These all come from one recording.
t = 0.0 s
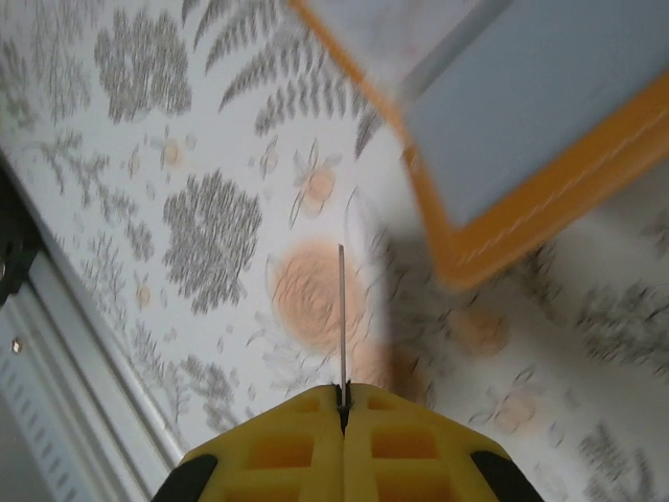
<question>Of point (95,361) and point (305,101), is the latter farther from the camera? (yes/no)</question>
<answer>No.</answer>
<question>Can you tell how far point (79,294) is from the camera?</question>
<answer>22.9 centimetres.</answer>
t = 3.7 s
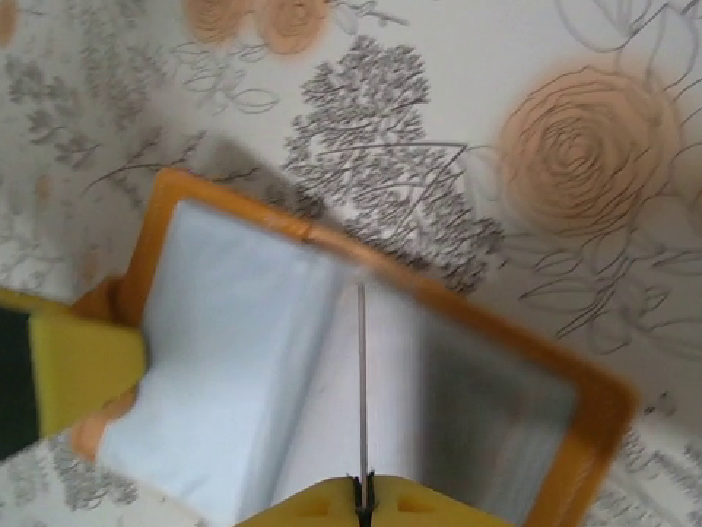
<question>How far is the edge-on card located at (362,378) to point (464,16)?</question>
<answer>10.0 centimetres.</answer>
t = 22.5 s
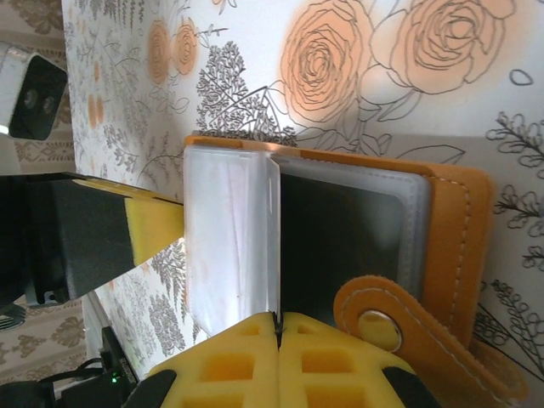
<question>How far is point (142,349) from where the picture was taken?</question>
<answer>33.2 centimetres.</answer>
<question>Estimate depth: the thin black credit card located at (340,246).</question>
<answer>9.6 centimetres.</answer>
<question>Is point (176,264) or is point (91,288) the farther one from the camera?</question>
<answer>Point (176,264).</answer>
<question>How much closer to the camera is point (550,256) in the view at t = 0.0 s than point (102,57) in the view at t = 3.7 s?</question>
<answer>13.9 centimetres.</answer>
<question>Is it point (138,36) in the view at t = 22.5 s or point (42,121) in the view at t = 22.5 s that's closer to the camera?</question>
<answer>Point (42,121) in the view at t = 22.5 s.</answer>
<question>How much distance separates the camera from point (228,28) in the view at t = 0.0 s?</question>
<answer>16.4 centimetres.</answer>
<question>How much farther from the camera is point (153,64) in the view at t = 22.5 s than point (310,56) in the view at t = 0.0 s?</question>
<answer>7.6 centimetres.</answer>
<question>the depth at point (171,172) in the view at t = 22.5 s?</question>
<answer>22.0 centimetres.</answer>
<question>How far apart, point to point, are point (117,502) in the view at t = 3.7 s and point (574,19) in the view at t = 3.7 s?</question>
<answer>24.3 centimetres.</answer>
